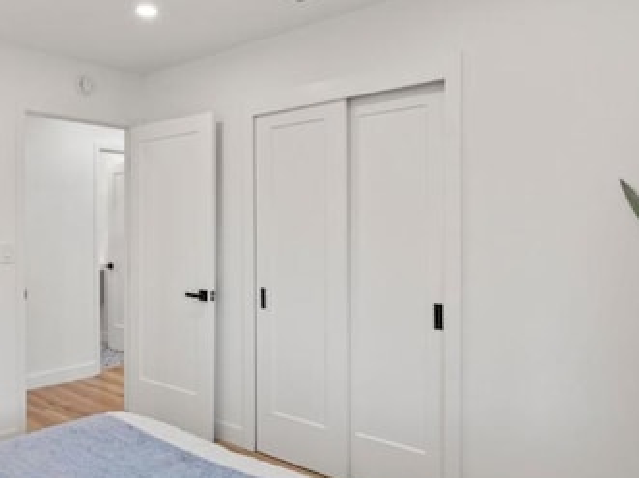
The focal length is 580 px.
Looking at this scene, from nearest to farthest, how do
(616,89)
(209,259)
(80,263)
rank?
1. (616,89)
2. (209,259)
3. (80,263)

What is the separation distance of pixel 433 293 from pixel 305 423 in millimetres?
1097

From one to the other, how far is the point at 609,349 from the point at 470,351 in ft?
1.80

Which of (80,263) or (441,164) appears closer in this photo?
(441,164)

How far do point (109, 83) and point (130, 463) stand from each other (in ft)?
9.37

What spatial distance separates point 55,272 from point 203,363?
2062mm

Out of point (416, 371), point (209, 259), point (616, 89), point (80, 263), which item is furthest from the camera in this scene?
point (80, 263)

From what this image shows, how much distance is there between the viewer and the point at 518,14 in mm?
2713

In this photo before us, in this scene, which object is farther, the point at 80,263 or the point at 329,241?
the point at 80,263

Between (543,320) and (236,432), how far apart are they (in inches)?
78.3

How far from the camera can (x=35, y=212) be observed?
4.72 m

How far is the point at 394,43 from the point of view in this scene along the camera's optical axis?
3.06m

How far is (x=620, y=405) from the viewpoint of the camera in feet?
8.24

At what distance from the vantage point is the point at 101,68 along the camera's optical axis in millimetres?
3878

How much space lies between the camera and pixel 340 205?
3226 mm

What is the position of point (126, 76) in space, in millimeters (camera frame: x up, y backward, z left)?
(1207, -4093, 1431)

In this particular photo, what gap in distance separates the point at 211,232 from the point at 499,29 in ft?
6.33

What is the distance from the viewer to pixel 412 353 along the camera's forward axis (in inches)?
120

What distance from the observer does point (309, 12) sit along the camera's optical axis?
3.16m

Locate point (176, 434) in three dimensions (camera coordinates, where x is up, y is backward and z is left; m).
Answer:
(-0.80, -2.32, 0.59)

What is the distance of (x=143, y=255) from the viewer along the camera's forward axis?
4.02 metres

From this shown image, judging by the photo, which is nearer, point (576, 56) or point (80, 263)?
point (576, 56)

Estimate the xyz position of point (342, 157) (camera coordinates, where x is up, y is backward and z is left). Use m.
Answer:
(0.45, -3.22, -0.10)
